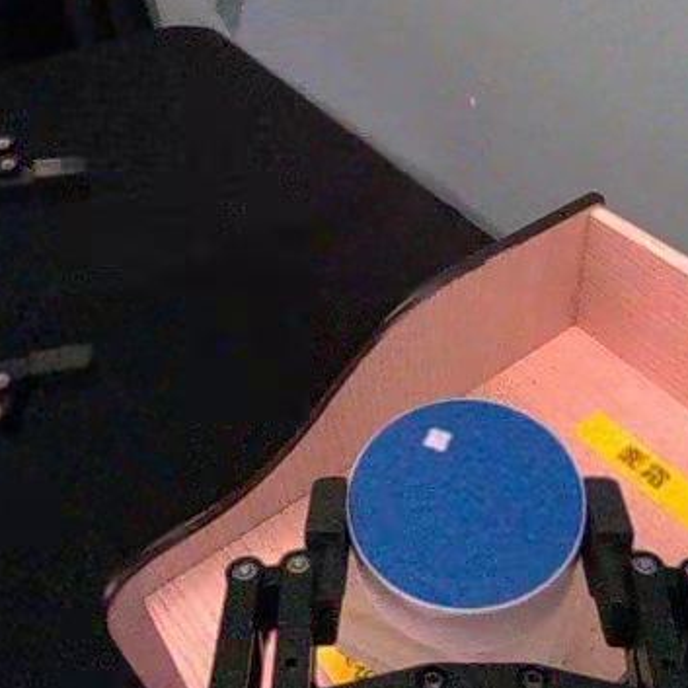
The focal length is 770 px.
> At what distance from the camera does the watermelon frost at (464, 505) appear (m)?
~0.149 m
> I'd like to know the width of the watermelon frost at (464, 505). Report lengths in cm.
~4.5 cm
